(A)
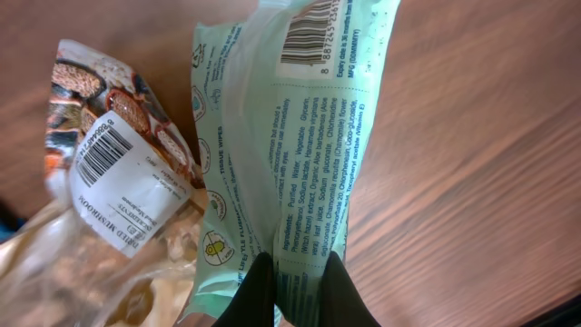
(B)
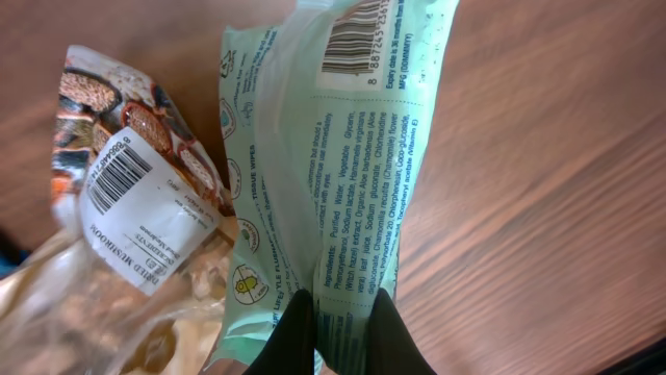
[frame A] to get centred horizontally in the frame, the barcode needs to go right.
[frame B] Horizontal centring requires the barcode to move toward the right.
